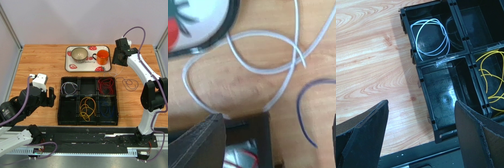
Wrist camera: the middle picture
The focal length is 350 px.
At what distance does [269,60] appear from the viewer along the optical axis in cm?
28.4

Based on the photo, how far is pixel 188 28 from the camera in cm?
28.1

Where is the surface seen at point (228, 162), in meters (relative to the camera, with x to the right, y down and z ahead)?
(-0.020, 0.067, 0.303)

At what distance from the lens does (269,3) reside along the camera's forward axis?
0.899 feet

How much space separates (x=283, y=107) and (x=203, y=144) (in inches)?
7.28

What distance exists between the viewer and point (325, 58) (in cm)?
27.8

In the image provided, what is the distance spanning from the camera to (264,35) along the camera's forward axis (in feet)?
0.919

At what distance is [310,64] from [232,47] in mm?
64

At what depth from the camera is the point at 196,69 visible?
29.3cm

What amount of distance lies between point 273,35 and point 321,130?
0.088 meters

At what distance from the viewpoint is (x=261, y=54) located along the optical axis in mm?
284

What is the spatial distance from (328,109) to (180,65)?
128 millimetres

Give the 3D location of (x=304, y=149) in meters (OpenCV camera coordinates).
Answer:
(0.045, 0.056, 0.297)

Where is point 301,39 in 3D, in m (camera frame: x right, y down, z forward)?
(0.040, -0.035, 0.277)

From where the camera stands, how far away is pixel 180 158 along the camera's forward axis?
3.83 inches

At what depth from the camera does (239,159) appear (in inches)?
11.87

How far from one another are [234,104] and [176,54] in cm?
6.2
